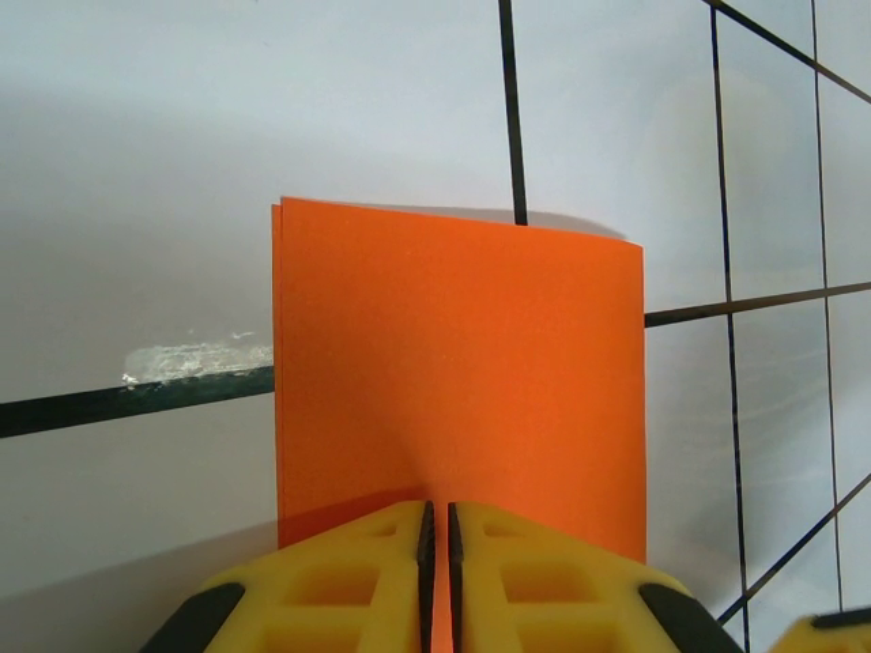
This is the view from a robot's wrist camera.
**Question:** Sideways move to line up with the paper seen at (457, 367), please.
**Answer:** Around 0.3 cm right.

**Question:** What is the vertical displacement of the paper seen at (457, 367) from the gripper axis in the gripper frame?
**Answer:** The paper seen at (457, 367) is 2.0 cm up.

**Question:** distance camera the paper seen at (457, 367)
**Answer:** It's about 10.3 cm away.

